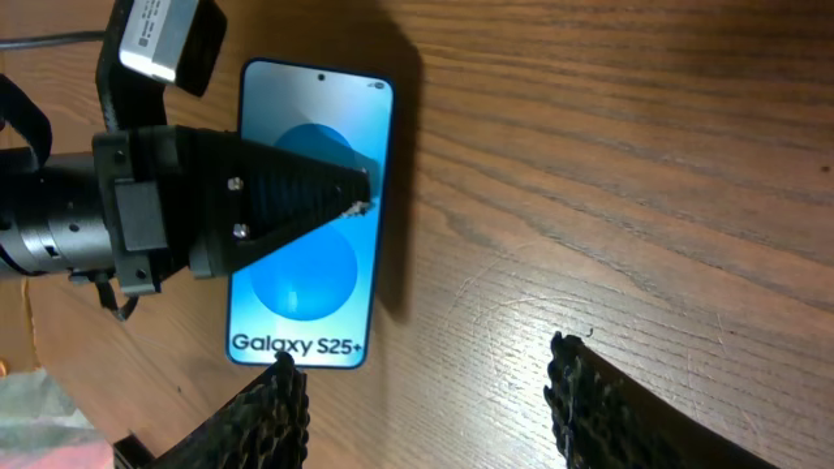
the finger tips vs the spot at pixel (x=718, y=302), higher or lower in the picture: Lower.
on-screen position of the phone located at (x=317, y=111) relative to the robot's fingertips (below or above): Above.
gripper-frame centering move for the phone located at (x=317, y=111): 0.05 m left / 0.04 m up.
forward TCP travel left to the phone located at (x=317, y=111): 0.14 m.
